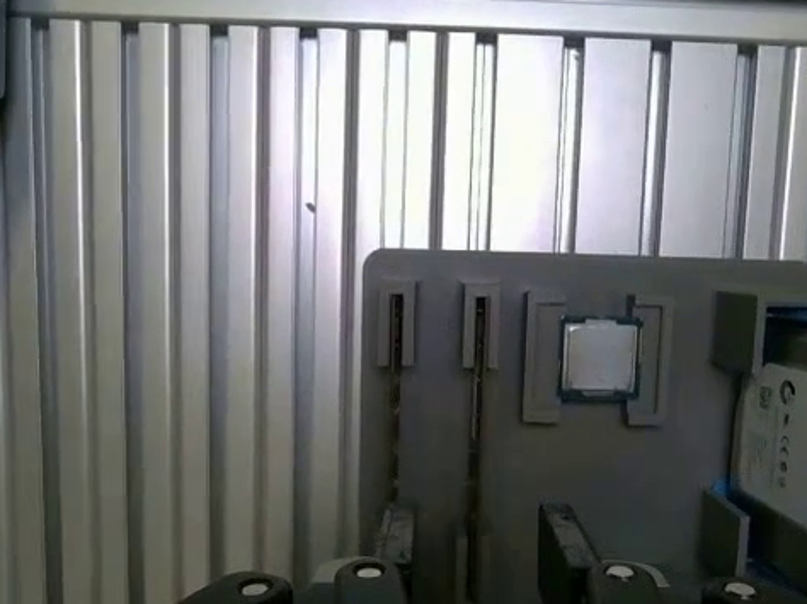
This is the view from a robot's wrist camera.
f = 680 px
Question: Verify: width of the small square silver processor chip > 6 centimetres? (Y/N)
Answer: N

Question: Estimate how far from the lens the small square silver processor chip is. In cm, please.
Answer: 29.6 centimetres

